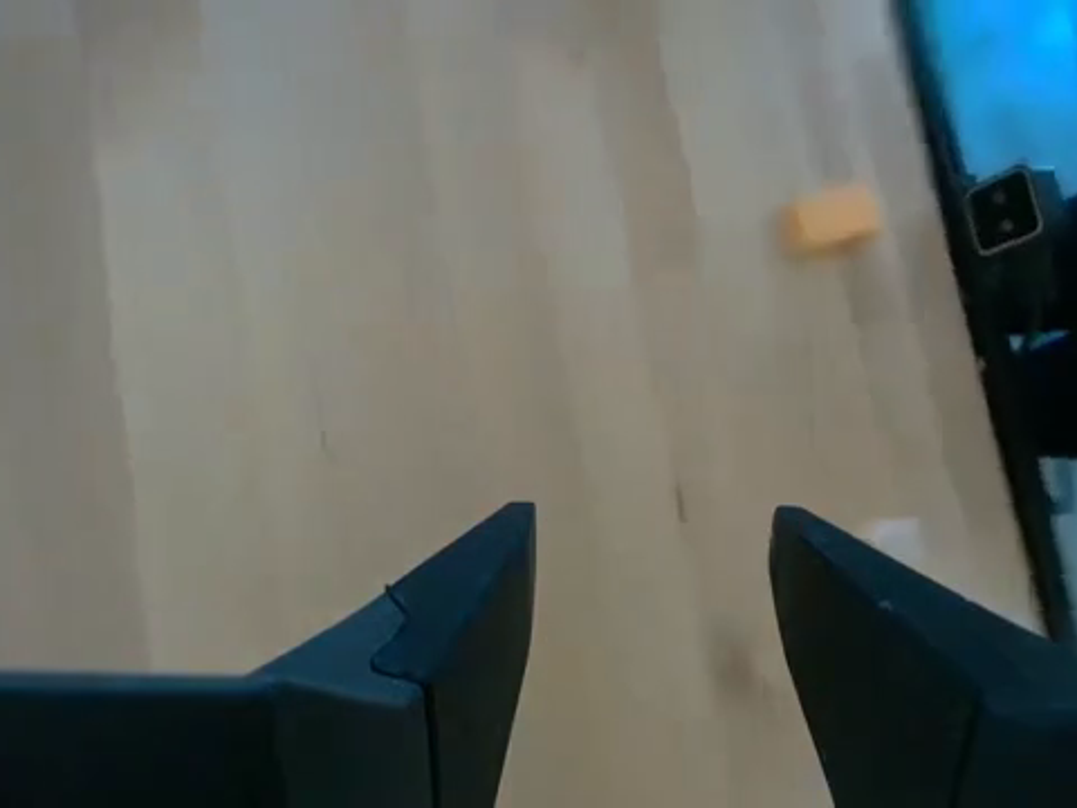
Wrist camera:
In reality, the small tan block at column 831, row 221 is 3 centimetres wide.
